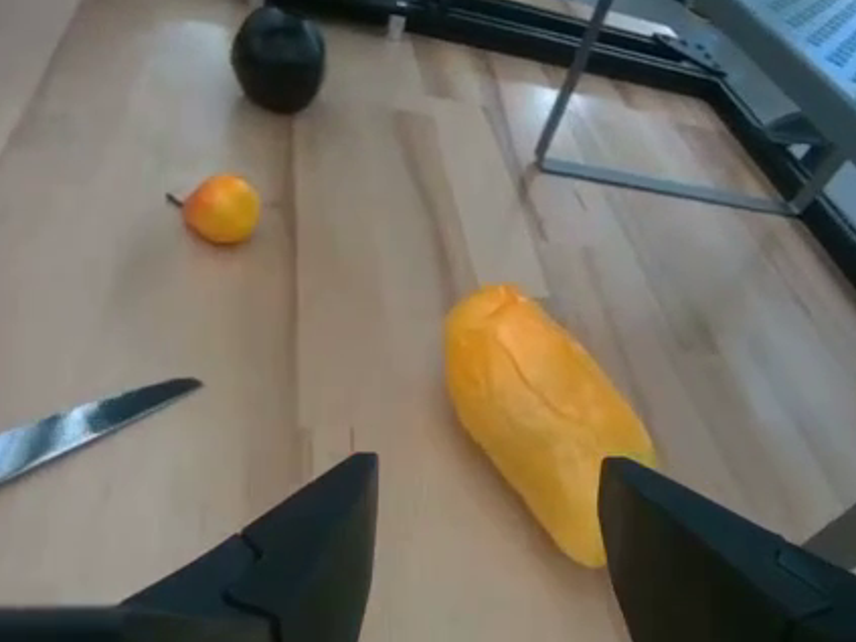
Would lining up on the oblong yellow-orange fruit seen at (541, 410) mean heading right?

yes

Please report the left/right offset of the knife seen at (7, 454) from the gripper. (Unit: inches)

left: 6.0

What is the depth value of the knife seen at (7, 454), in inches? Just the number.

8.5

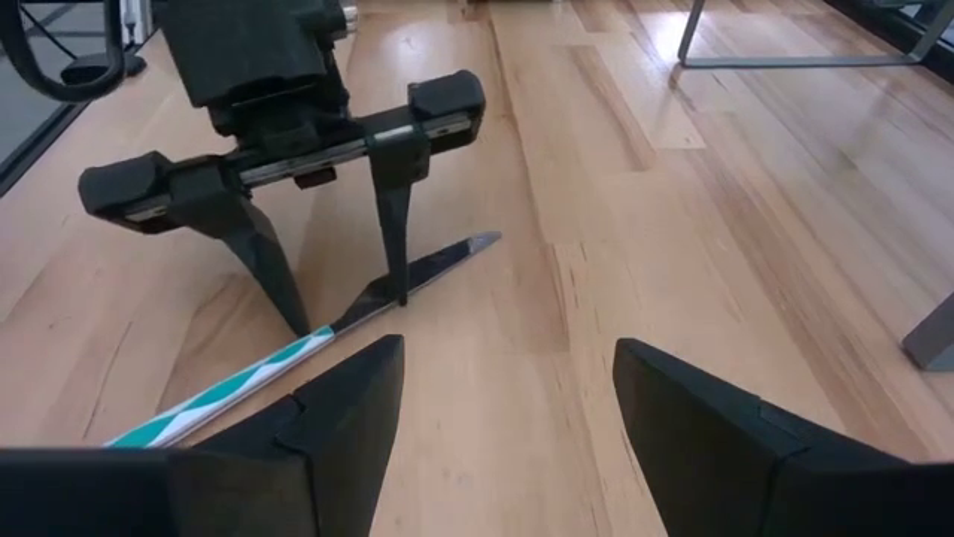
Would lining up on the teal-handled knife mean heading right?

no

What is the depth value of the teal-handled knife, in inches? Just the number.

8.0

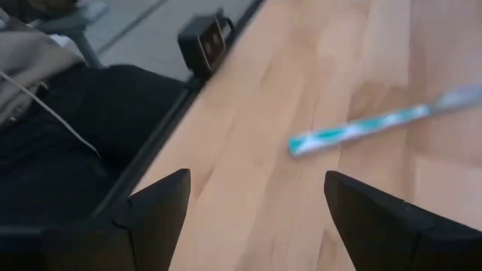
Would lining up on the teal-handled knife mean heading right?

yes

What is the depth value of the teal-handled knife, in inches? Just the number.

8.2

